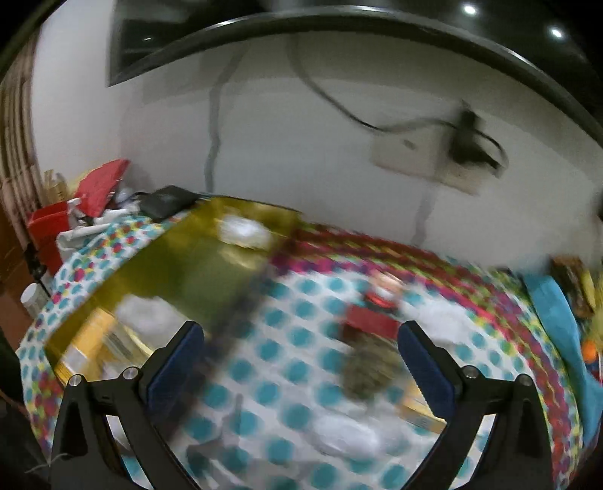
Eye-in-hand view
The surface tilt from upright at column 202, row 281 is 88°.
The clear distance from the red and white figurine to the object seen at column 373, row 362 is 2.1 inches.
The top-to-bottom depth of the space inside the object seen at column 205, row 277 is 2.0 inches.
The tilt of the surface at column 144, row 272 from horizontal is 90°.
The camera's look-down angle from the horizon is 36°.
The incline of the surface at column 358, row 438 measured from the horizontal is 5°.
